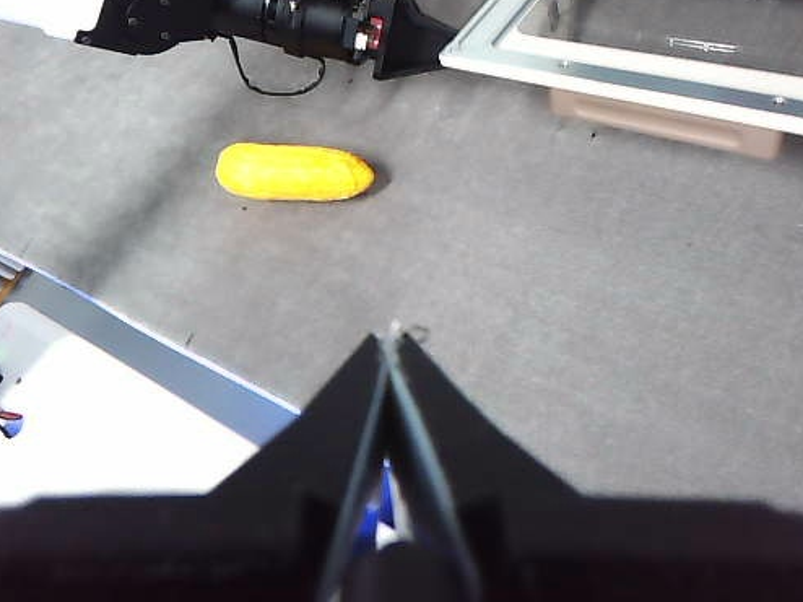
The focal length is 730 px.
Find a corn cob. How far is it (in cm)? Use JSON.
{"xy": [295, 170], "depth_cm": 53.6}
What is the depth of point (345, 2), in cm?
49.3
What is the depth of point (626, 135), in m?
0.494
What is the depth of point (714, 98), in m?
0.392
